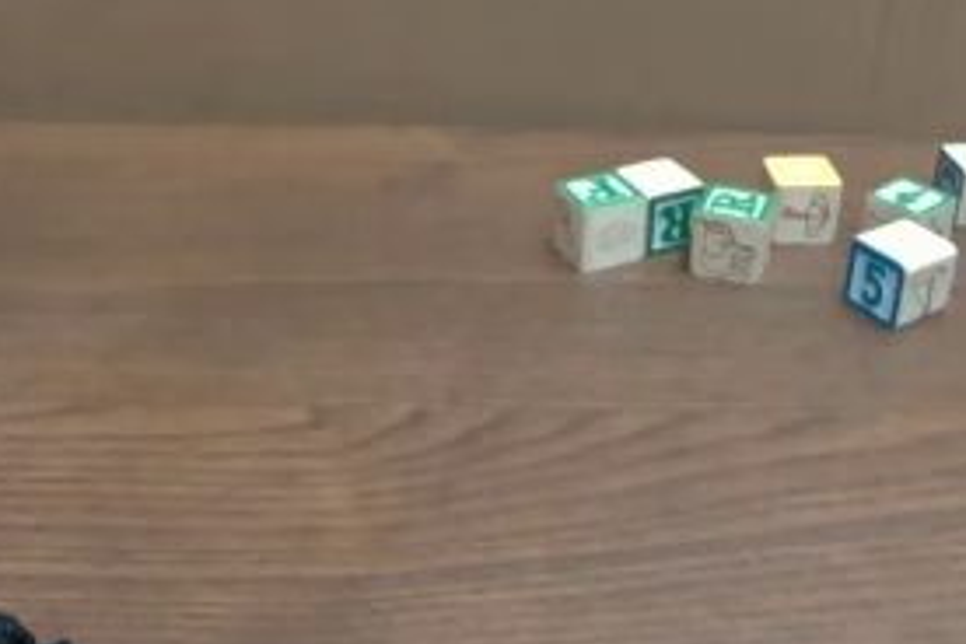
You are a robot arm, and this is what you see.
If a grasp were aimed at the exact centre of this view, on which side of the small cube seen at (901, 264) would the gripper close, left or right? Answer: left
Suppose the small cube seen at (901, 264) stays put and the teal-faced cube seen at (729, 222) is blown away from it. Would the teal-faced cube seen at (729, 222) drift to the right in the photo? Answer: no
